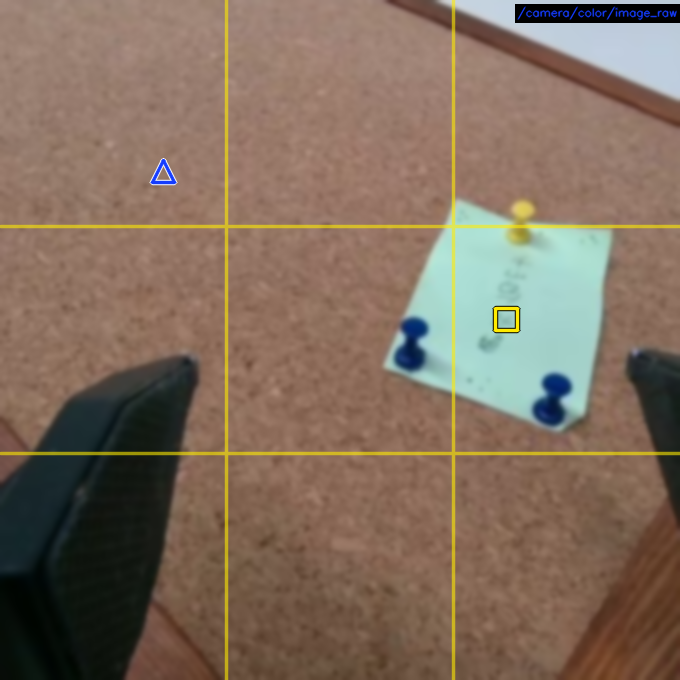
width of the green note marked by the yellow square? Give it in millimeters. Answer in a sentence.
The span of the green note marked by the yellow square from edge to edge is 57 millimeters.
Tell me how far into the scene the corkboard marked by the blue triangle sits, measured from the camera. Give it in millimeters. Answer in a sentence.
The corkboard marked by the blue triangle lies at roughly 231 millimeters from the camera.
